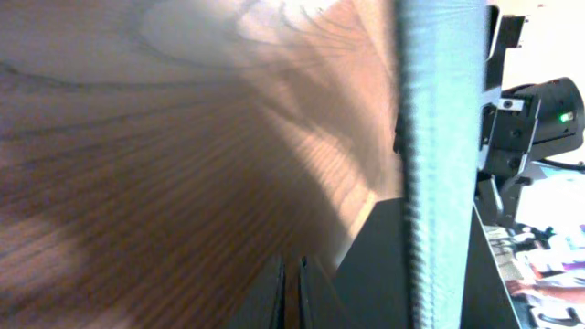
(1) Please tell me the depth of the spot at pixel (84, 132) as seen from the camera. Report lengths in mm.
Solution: roughly 136 mm
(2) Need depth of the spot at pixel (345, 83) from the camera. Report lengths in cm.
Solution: roughly 50.8 cm
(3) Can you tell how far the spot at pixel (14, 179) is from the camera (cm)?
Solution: roughly 10.9 cm
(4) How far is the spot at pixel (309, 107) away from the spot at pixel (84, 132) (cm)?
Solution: roughly 25.0 cm
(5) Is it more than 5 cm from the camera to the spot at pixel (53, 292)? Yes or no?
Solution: yes
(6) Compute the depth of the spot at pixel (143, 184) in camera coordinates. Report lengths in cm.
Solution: roughly 14.8 cm
